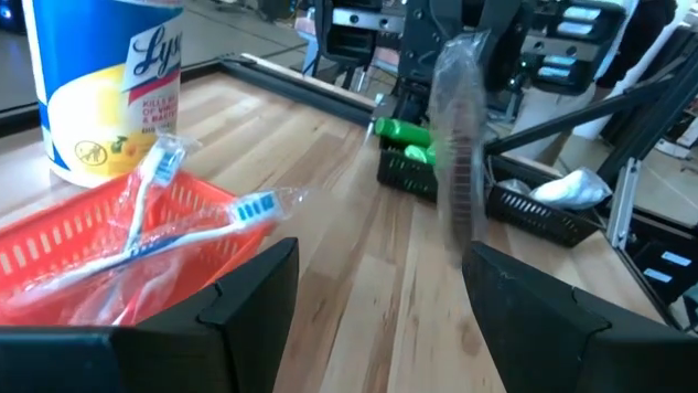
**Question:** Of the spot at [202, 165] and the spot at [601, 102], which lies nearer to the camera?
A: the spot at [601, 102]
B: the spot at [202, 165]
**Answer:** B

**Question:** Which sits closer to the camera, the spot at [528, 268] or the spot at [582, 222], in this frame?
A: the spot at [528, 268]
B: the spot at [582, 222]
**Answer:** A

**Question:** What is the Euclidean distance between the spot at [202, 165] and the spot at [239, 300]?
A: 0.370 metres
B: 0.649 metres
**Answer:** A

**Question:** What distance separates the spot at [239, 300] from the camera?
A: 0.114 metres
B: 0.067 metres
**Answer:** B

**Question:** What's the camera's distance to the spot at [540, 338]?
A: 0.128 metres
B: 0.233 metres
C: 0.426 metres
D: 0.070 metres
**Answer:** D

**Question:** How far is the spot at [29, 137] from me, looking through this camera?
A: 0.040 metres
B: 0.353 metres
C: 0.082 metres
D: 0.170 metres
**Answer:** B

